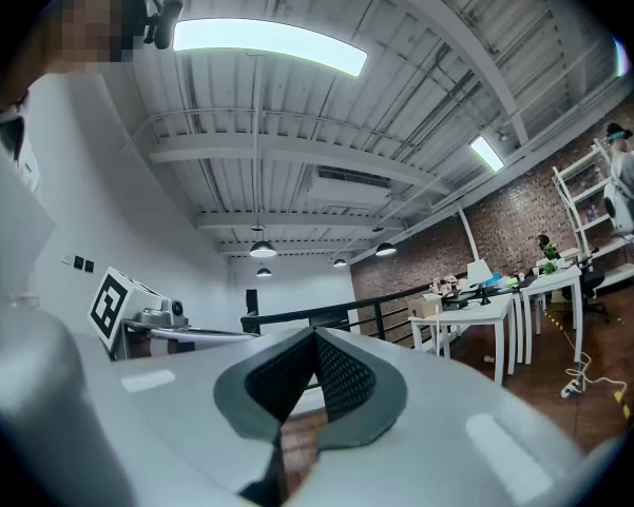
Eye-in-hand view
Roughly how far is the surface at (x=332, y=256) from the surface at (x=203, y=324) in the actual scene? 4.84 m
What's the 3D distance the surface at (x=276, y=163) to the surface at (x=191, y=164)? 1.30 m
How far away from the viewer does the surface at (x=191, y=164) sit? 1.79 m
